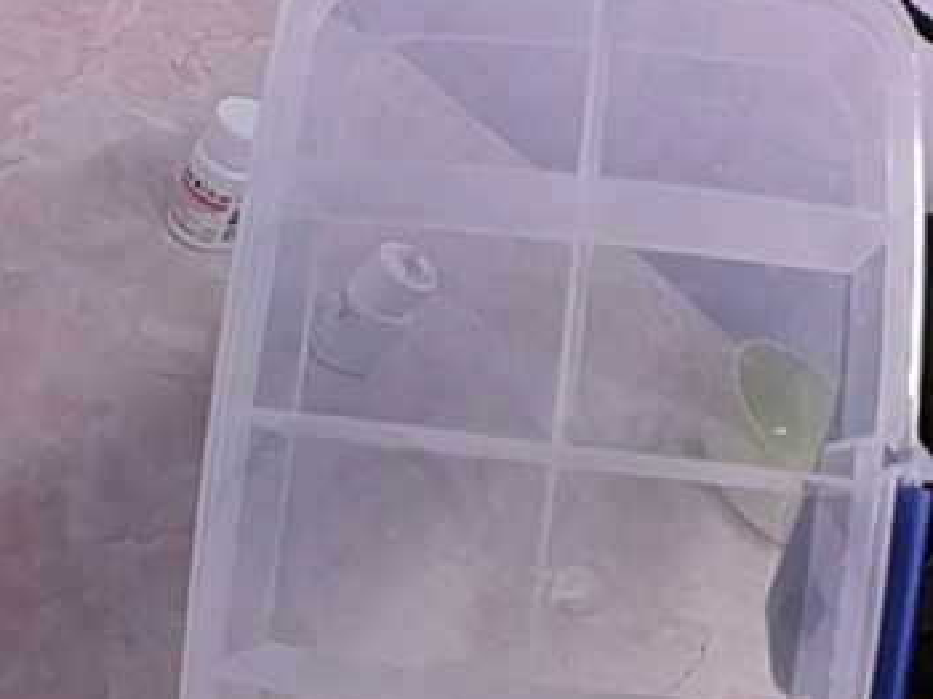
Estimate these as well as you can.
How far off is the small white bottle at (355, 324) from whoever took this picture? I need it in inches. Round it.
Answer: About 3in.
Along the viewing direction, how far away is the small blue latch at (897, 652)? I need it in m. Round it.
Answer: About 0.07m.
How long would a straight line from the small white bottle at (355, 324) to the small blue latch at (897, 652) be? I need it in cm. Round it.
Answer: About 5cm.
